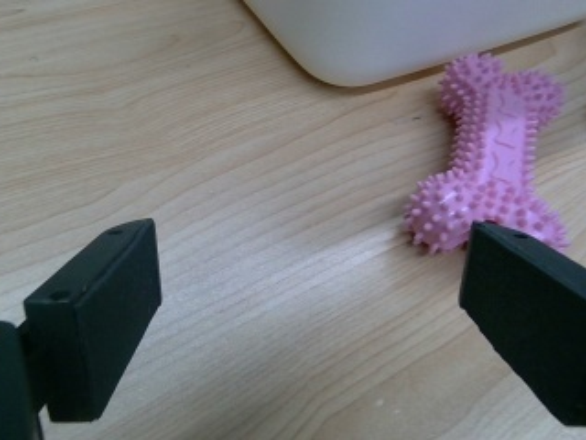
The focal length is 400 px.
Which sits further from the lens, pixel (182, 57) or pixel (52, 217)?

pixel (182, 57)

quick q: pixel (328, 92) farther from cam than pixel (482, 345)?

Yep.

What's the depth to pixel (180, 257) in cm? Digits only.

16

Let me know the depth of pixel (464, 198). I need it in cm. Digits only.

15

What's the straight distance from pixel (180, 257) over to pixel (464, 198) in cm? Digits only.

11

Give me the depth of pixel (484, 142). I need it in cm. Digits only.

17

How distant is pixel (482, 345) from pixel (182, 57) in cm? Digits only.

20

